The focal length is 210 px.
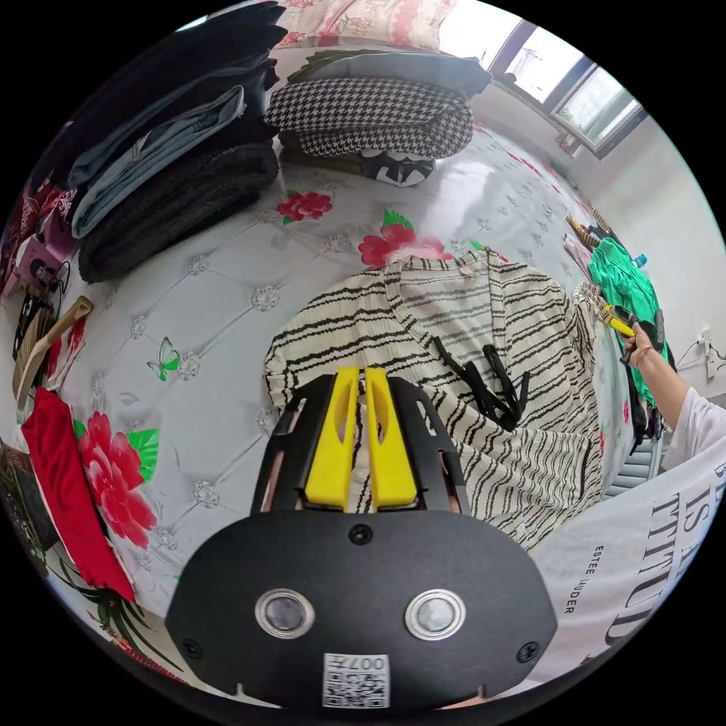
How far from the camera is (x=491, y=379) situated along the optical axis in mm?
261

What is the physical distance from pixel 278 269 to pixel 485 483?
37.9 cm

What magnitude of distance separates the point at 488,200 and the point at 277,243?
498 mm

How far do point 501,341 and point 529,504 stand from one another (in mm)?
268

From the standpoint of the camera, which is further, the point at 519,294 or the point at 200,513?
the point at 519,294

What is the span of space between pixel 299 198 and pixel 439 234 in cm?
23.8

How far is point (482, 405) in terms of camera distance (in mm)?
238

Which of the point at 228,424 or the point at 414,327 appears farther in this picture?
the point at 414,327

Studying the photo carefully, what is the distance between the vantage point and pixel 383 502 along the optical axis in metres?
0.061

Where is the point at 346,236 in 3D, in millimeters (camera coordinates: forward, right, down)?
(267, -29, -189)

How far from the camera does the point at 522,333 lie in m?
0.290

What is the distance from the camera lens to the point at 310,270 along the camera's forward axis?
0.248 meters

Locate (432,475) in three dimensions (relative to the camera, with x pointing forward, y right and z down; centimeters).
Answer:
(6.7, 2.2, 3.6)

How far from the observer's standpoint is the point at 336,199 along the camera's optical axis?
0.920 feet

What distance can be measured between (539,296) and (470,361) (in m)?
0.254

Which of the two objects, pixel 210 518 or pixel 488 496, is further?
pixel 488 496

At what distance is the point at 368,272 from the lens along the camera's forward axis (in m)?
0.255

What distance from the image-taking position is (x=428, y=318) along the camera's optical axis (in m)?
0.264

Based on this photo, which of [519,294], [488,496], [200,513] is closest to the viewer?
[200,513]

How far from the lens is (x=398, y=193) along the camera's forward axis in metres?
0.308

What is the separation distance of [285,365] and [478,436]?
0.763ft

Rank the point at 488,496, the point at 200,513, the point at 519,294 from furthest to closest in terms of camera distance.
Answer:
the point at 519,294
the point at 488,496
the point at 200,513

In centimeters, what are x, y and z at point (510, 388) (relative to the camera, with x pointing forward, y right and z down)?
(23.9, 18.6, 2.4)
